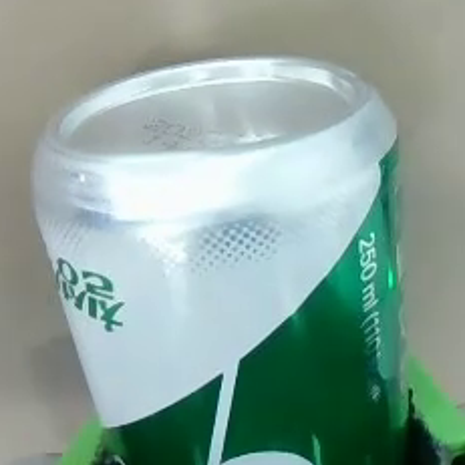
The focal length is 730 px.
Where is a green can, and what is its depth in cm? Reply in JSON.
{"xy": [226, 349], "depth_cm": 8.8}
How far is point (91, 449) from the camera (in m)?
0.119
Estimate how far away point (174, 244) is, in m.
0.083
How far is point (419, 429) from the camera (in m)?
0.120
